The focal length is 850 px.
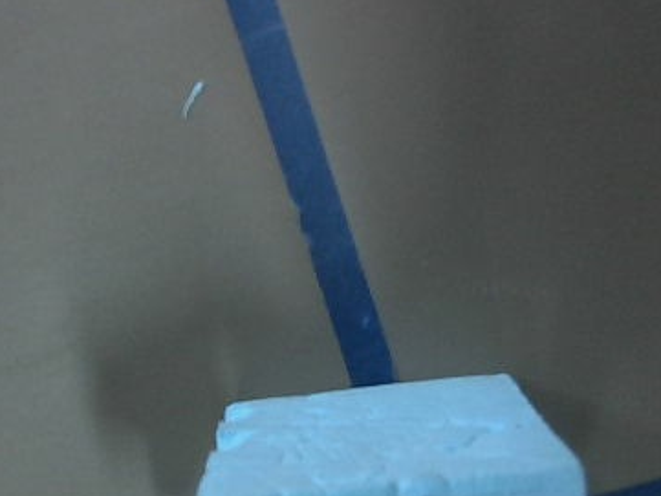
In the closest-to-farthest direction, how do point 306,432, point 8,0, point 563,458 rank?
point 563,458 → point 306,432 → point 8,0

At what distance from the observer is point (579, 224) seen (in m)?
0.183

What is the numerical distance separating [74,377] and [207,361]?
0.099 feet

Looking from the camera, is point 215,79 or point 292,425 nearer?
point 292,425

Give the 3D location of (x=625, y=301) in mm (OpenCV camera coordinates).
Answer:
(62, 11, 184)

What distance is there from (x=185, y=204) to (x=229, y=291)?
0.021m

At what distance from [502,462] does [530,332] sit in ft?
0.194

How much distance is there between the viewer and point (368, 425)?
0.154 metres

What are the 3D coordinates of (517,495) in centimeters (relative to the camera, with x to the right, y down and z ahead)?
(2.8, 3.7, 12.6)

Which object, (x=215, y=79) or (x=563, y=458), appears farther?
(x=215, y=79)

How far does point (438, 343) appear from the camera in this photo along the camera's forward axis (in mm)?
184

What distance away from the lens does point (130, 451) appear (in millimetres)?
185

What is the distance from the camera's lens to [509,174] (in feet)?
0.595

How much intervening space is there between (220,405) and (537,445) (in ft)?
0.246

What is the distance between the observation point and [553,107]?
18.0 cm

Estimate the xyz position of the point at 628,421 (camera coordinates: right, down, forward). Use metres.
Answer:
(0.064, 0.038, 0.187)

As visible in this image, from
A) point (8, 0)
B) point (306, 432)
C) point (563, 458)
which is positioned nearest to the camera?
point (563, 458)

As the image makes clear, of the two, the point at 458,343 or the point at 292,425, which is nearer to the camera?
the point at 292,425

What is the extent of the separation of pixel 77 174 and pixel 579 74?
106 millimetres

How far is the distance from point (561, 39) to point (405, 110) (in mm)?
34

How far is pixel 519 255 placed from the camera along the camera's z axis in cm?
18.3

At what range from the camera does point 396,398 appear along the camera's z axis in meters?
0.170

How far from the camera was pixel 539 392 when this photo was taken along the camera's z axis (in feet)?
0.609
